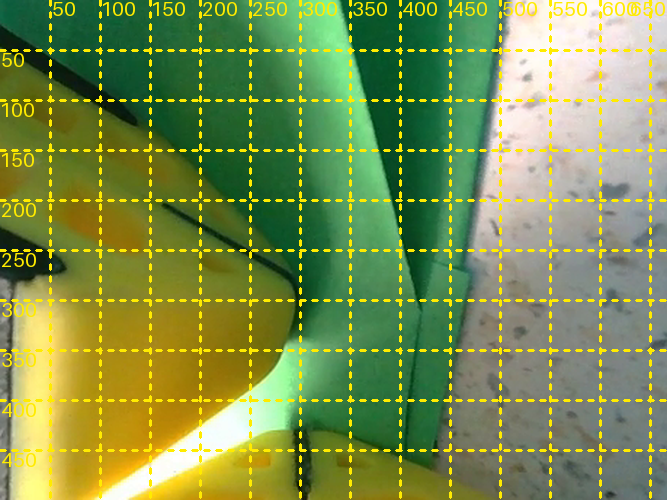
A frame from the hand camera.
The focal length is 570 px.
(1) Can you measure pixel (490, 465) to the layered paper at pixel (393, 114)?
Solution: My estimate is 4.7 cm.
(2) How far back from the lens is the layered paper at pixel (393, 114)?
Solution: I'd say 6.6 cm.
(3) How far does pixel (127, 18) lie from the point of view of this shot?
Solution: I'd estimate 8.3 cm.
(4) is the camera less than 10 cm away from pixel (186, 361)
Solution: yep
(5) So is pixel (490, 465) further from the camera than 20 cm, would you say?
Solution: nope
